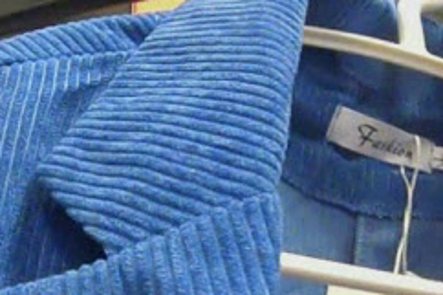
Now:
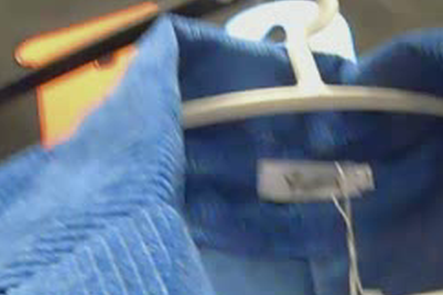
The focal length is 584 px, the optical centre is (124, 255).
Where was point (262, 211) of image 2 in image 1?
[326, 153]
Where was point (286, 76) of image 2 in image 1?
[391, 33]
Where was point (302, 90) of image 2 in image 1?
[406, 49]
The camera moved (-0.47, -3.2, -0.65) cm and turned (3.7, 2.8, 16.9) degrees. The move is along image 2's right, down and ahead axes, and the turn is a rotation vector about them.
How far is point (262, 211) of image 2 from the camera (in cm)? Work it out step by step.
In image 1: (326, 153)
Lens distortion: too large to triangulate
Estimated depth ≈ 21.6 cm
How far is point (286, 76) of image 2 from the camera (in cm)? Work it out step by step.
In image 1: (391, 33)
Lens distortion: too large to triangulate
Estimated depth ≈ 20.6 cm
